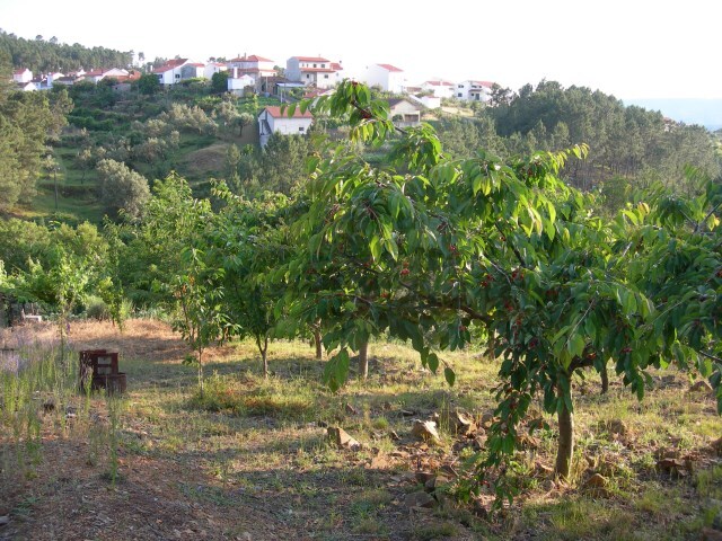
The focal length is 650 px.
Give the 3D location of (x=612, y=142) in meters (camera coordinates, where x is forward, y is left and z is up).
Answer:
(49.94, -19.31, 9.85)

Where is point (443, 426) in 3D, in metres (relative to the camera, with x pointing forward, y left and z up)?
(7.25, -0.93, -1.75)

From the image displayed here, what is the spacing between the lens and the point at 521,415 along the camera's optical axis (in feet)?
14.3

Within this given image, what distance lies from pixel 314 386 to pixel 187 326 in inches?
93.0

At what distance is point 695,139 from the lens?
52094mm

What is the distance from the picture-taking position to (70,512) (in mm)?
4188

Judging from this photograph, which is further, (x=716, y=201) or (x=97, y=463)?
(x=97, y=463)

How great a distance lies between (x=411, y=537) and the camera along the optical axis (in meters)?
4.76

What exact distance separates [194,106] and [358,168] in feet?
230

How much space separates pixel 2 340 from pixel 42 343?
1176mm

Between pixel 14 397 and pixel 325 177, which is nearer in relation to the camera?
pixel 325 177

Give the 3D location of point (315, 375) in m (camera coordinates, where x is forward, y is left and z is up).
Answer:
(10.26, 0.72, -1.67)

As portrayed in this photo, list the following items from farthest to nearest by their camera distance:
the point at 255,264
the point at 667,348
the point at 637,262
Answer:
the point at 255,264 → the point at 637,262 → the point at 667,348

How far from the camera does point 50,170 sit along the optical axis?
173ft

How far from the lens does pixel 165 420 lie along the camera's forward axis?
7.06 metres

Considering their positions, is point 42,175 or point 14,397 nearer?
point 14,397

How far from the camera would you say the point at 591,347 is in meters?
4.51

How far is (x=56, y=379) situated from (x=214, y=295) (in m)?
2.25

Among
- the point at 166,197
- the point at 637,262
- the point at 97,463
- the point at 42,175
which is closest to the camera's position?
the point at 637,262

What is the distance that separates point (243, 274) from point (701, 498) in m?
5.79

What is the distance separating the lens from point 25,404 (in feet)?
21.2

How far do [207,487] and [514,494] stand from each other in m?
2.42

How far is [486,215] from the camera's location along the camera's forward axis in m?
4.20
